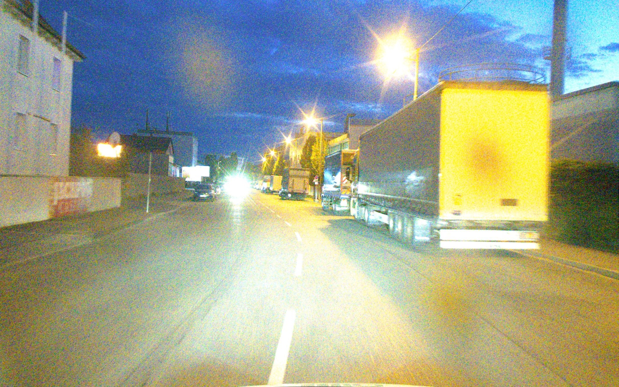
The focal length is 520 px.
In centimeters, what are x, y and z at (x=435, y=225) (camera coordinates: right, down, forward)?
(309, 86, 1327)

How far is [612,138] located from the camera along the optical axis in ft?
49.2

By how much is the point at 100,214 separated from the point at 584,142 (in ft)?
64.4

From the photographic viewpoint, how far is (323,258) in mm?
11685

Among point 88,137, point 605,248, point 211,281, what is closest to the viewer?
point 211,281

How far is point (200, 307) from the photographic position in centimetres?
676

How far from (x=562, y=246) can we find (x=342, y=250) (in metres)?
5.84

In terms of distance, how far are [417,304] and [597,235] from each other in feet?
32.2

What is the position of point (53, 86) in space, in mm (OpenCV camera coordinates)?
(-12526, -4740, 24965)

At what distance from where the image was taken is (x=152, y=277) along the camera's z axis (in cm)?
897

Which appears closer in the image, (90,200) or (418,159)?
(418,159)

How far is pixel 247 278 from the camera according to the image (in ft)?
29.5

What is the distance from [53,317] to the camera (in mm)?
6050

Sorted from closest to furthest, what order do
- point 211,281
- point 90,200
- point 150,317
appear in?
point 150,317 → point 211,281 → point 90,200

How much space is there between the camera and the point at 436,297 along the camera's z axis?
7.58m

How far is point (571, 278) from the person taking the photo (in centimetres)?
947

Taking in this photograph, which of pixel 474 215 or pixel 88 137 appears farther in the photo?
pixel 88 137

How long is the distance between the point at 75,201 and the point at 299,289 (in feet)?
52.1

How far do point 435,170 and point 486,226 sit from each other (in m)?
1.75

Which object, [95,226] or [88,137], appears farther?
[88,137]

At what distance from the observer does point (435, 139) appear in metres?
12.6

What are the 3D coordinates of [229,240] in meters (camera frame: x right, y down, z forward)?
(-2.46, 1.39, 15.10)

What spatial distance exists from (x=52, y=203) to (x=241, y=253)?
9.64m
